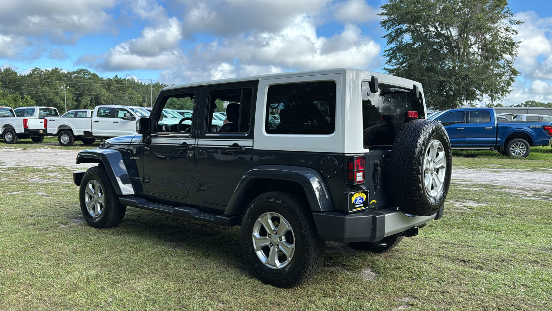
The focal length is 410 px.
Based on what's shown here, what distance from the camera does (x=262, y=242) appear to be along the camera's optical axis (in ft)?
12.1

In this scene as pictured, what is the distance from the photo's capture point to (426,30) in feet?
112

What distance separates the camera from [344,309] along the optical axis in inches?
123

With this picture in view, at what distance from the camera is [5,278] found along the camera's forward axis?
3.65 meters

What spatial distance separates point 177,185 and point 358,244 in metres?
2.18

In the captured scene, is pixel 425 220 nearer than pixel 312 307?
No

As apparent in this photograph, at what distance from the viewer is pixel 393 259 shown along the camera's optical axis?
4266 mm

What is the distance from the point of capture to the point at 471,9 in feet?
107

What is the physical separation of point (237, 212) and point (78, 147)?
17.8m

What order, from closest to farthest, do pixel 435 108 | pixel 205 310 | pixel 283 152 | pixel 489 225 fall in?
pixel 205 310
pixel 283 152
pixel 489 225
pixel 435 108

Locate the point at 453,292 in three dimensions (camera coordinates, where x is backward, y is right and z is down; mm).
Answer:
(-3428, 1501, 1154)

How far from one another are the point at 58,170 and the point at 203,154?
335 inches

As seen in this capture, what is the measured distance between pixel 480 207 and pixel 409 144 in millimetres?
3994

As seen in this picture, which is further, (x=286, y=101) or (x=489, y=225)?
(x=489, y=225)

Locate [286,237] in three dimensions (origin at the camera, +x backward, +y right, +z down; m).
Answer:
(-3.62, 0.10, 0.73)

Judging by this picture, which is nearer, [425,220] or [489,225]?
[425,220]

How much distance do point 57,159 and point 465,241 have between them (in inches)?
524

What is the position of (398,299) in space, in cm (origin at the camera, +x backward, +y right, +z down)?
(-332, 100, 117)

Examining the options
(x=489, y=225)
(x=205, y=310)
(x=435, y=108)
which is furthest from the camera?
(x=435, y=108)

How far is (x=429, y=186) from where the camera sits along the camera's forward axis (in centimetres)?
366

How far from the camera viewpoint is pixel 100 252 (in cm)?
439

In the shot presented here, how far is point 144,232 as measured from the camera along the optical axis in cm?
528

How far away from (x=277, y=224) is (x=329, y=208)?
60 centimetres
